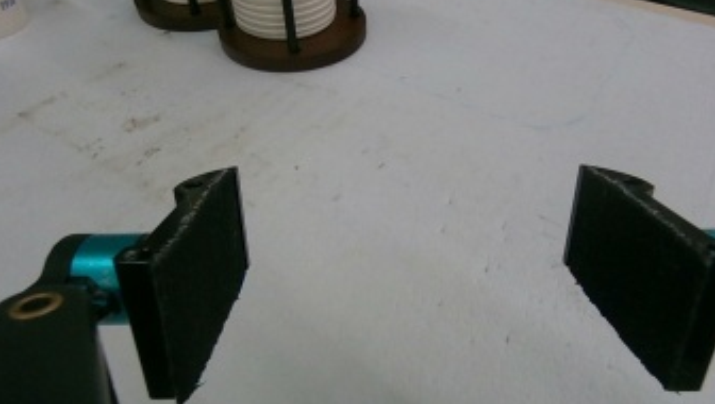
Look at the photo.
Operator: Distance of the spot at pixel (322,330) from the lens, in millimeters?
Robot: It's 179mm away.
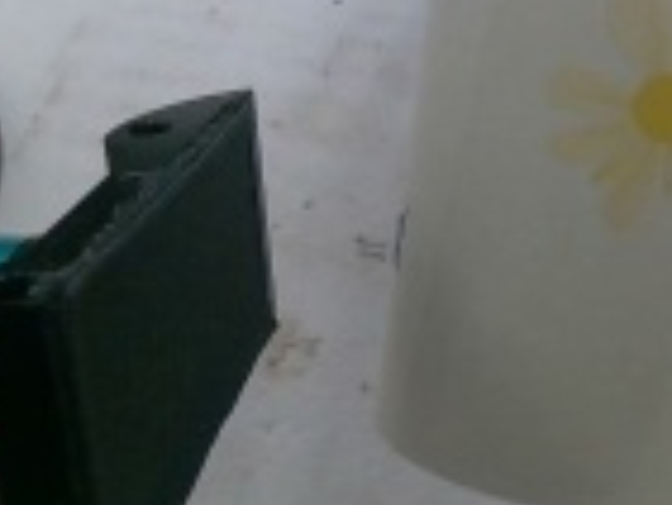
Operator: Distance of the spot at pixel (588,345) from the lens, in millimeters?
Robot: It's 74mm away.
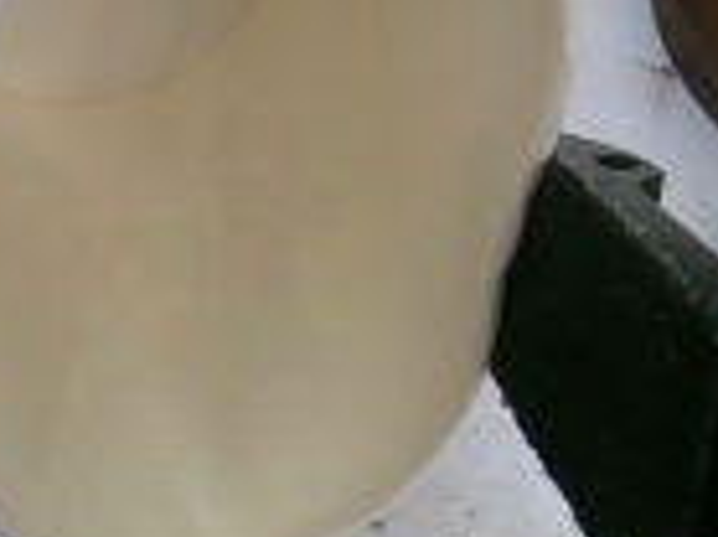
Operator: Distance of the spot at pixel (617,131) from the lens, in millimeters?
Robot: It's 304mm away.
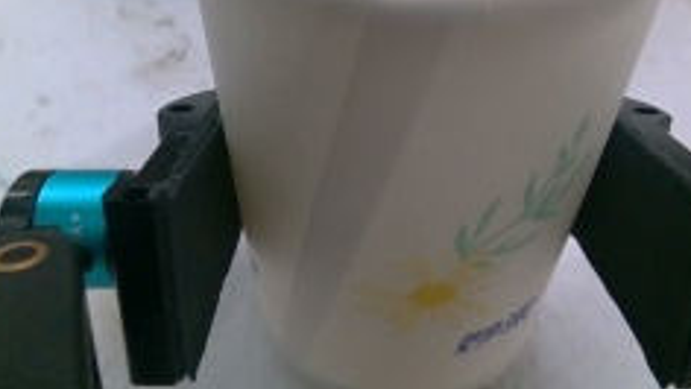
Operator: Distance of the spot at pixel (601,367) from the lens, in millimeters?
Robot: It's 123mm away.
